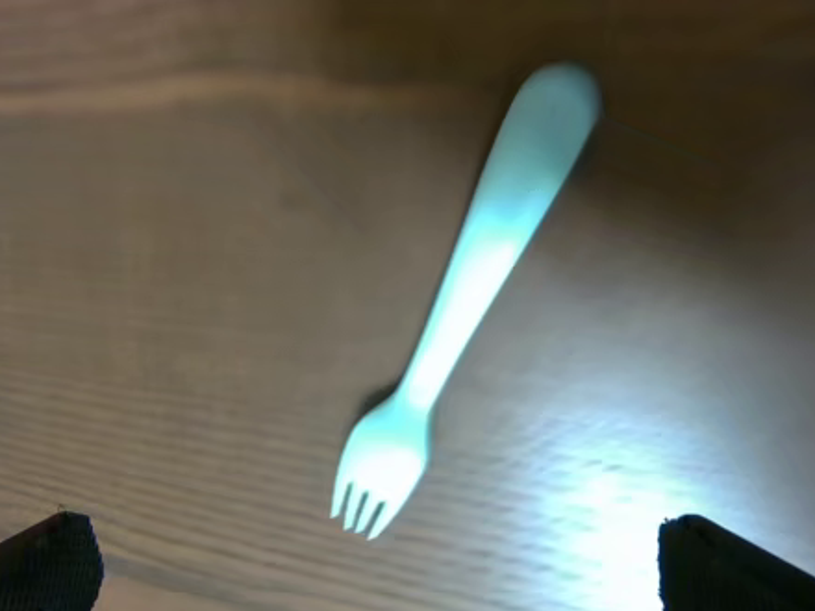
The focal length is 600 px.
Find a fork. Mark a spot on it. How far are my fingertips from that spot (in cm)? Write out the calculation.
Where the fingertips would meet: pixel (363, 548), depth ≈ 9.5 cm
Fork: pixel (552, 113), depth ≈ 16.5 cm
Forward = object depth - fingertip depth = 16.5 - 9.5 = 7.0 cm
Right of the fingertips ≈ 5.1 cm
Down from the fingertips ≈ -9.5 cm
Straight-line distance = √(forward² + right² + down²) = √(7.0² + 5.1² + (-9.5)²) = 12.9 cm
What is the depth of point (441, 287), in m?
0.189
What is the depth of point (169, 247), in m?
0.223
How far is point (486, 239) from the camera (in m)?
0.181
